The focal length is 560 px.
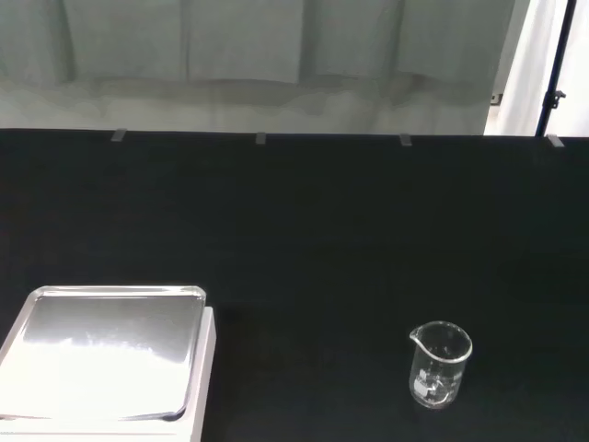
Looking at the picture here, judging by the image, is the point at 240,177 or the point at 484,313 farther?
the point at 240,177

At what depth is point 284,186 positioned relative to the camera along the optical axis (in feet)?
3.00

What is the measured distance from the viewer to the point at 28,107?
104.5 centimetres

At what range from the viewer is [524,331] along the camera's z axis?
0.68 meters

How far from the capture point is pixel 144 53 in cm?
99.0

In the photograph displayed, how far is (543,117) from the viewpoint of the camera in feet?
4.08

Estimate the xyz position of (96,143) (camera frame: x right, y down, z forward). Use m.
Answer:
(-0.357, -0.140, 1.006)

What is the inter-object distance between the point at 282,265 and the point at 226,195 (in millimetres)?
188

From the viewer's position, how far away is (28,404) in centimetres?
49.4

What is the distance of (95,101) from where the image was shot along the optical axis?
104.1cm

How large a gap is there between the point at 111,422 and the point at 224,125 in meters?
0.68

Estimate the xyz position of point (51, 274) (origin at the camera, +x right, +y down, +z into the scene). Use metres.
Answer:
(-0.317, 0.068, 0.732)

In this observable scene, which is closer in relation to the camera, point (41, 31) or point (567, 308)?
point (567, 308)

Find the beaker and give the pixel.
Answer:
(440, 364)

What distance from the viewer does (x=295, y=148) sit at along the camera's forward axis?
40.06 inches

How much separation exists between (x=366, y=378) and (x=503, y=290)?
0.791 feet

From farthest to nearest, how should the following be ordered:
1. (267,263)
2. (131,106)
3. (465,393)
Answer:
(131,106)
(267,263)
(465,393)

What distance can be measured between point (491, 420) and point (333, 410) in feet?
0.53
